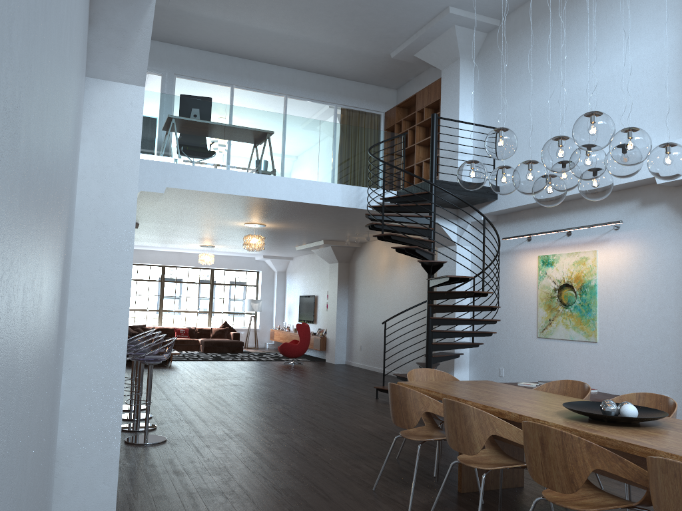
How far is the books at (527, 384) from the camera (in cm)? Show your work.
Edge pixels: (517, 384), (539, 384)
Real size ≈ 30.1 cm
Size in pixels = 539 - 517 = 22 px
Focal length ≈ 590 px
Distance from the camera = focal length * real size / size in pixels = 590 * 30.1 / 22 = 807.2 cm
